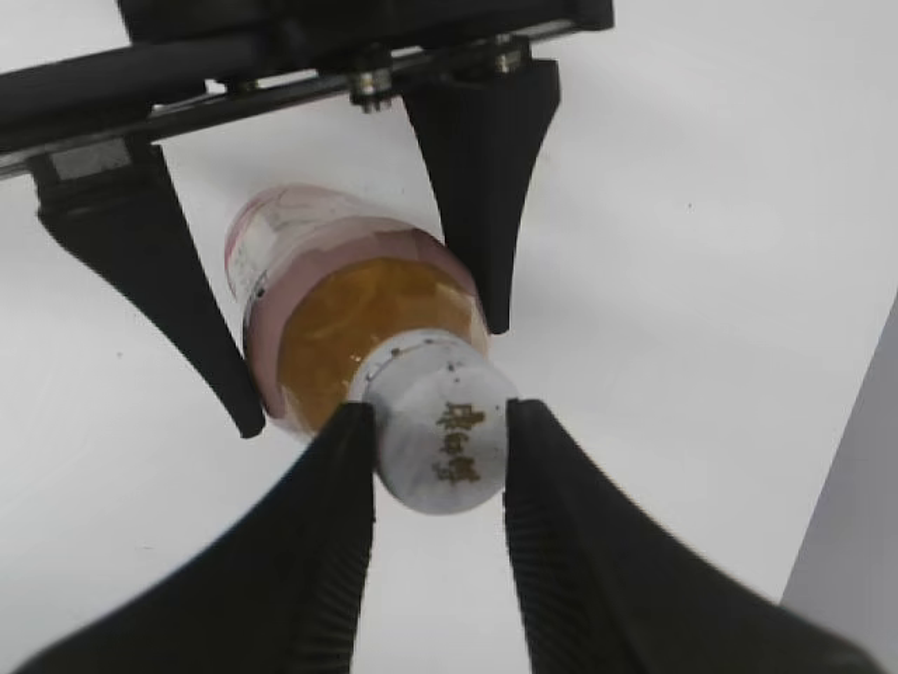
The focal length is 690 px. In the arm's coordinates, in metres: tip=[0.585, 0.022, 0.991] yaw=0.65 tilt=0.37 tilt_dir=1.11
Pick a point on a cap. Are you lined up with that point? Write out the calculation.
Cap: at (441, 433)
Spot straight below the gripper: (446, 455)
Offset right in the picture ≈ -0.001 m
Offset up in the picture ≈ 0.005 m
Picture right, in the arm's axes = (cos(yaw), sin(yaw)) = (cos(0.65), sin(0.65)) = (0.796, 0.605)
Picture up, in the arm's axes = (-sin(yaw), cos(yaw)) = (-0.605, 0.796)
Move = offset right × picture right + offset up × picture up = -0.001 × (0.796, 0.605) + 0.005 × (-0.605, 0.796) = (-0.004, 0.003) m
New position = tip + move = (0.585, 0.022) + (-0.004, 0.003) = (0.581, 0.025) m
Distance to move = √((-0.004)² + 0.003²) = 0.005 m
Lined up (within 0.02 m)? 0.005 < 0.02, so yes
